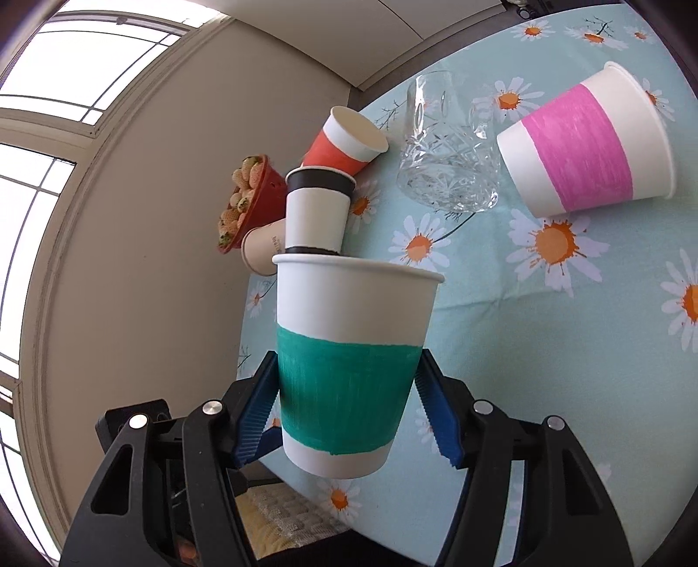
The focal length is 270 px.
From where this photo was taken, how far away is the spot at pixel (408, 66)?
Answer: roughly 38.7 inches
From where this photo was taken, how far away is the spot at pixel (443, 326)?
Answer: roughly 6.8 inches
From where this photo was taken, how far away is the spot at pixel (333, 333)?
Answer: roughly 3.4 inches
From where this photo was taken, how far away is the spot at pixel (312, 97)?
Answer: roughly 40.9 inches
